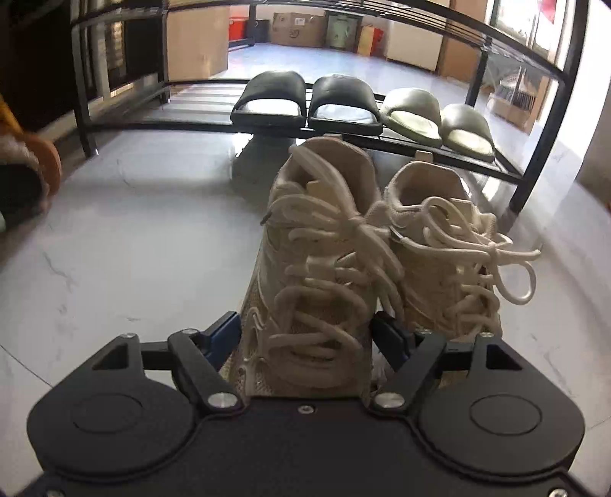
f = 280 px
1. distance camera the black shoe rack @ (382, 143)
Approximately 36.0 cm
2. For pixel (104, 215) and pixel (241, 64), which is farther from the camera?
Pixel (241, 64)
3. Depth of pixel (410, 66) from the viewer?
Approximately 210.2 cm
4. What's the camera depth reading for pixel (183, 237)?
Approximately 27.2 cm
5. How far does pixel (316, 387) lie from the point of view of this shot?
Approximately 10.8 cm
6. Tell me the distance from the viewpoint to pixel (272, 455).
Approximately 4.2 cm
